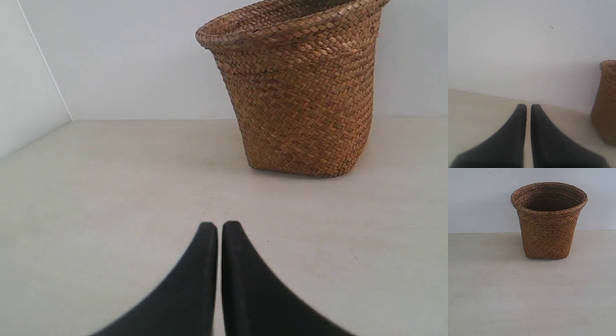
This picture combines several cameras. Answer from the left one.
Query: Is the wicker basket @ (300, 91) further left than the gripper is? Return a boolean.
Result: False
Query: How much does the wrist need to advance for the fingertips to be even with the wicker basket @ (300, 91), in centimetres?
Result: 33.3
